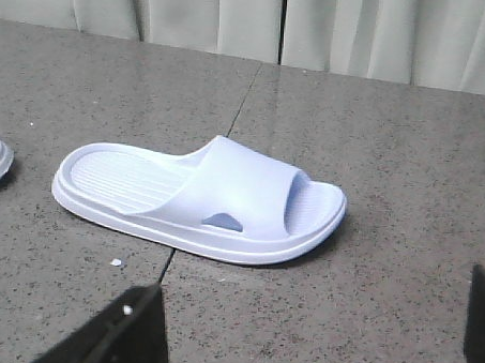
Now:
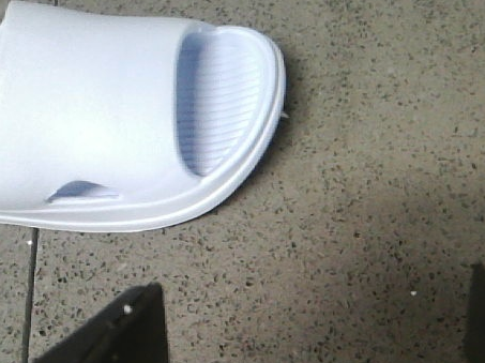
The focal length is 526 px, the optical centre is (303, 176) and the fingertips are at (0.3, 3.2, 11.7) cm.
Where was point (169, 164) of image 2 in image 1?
[277, 219]
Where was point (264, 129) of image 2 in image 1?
[330, 224]
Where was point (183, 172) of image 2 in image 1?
[282, 226]
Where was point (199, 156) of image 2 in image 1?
[290, 226]
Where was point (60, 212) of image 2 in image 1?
[203, 233]
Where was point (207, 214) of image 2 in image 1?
[282, 265]
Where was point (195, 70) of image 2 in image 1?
[296, 193]
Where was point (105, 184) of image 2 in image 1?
[238, 220]
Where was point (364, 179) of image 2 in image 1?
[380, 275]
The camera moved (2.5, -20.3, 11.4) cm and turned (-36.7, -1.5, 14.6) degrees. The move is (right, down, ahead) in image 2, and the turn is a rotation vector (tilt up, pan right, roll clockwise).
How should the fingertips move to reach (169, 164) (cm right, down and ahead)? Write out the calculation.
In image 1: (277, 219)
Lens distortion: small
Corrected for the turn = (277, 219) rotated by (36.7, 1.5, -14.6) degrees = (252, -144)
Disparity in y = -144 - 164 = -308 px
Pixels from centre = -144 - 176 = -320 px
Depth = (focal length · move down - pixels from centre · move ahead) / disparity = (526 · (-20.3) - (-320) · 11.4) / (-308) = (-10677.8 - (-3648)) / (-308) = -7029.8 / (-308) = 22.8 cm
Right of the camera = (x - centre x) · depth / focal length = (169 - 303) · 22.8 / 526 = -5.8 cm
Down from the camera = (y - centre y) · depth / focal length = (164 - 176) · 22.8 / 526 = -0.5 cm
Offset = (right, down, depth) - fingertips = (-5.8, -0.5, 22.8) - (0.3, 3.2, 11.7) = (-6.1, -3.7, 11.1) cm
Between the fingers? no
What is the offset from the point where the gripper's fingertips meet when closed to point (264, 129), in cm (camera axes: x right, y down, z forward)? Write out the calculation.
In image 1: (330, 224)
Lens distortion: small
Corrected for the turn = (330, 224) rotated by (36.7, 1.5, -14.6) degrees = (314, -155)
Disparity in y = -155 - 129 = -284 px
Pixels from centre = -155 - 176 = -331 px
Depth = (focal length · move down - pixels from centre · move ahead) / disparity = (526 · (-20.3) - (-331) · 11.4) / (-284) = (-10677.8 - (-3773.4)) / (-284) = -6904.4 / (-284) = 24.3 cm
Right of the camera = (x - centre x) · depth / focal length = (264 - 303) · 24.3 / 526 = -1.8 cm
Down from the camera = (y - centre y) · depth / focal length = (129 - 176) · 24.3 / 526 = -2.2 cm
Offset = (right, down, depth) - fingertips = (-1.8, -2.2, 24.3) - (0.3, 3.2, 11.7) = (-2.1, -5.4, 12.6) cm
Between the fingers? no
